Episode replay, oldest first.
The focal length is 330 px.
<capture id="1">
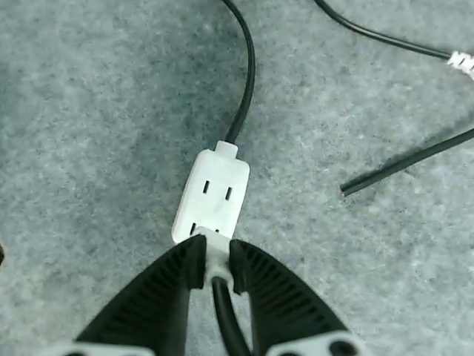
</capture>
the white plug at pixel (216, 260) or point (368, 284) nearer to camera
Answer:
white plug at pixel (216, 260)
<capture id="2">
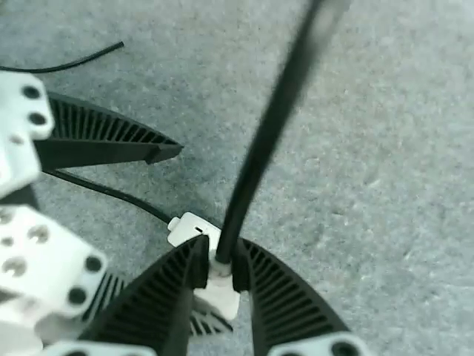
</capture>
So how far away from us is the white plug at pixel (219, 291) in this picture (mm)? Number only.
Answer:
128
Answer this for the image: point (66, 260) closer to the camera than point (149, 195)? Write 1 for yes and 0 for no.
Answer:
1
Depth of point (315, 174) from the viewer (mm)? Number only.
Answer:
285
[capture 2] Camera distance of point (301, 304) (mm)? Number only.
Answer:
91
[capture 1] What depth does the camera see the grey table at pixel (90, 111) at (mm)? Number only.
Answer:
181
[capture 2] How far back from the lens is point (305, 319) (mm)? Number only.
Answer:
85
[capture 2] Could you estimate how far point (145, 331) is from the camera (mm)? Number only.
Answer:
81
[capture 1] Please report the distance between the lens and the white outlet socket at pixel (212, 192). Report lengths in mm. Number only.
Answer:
165
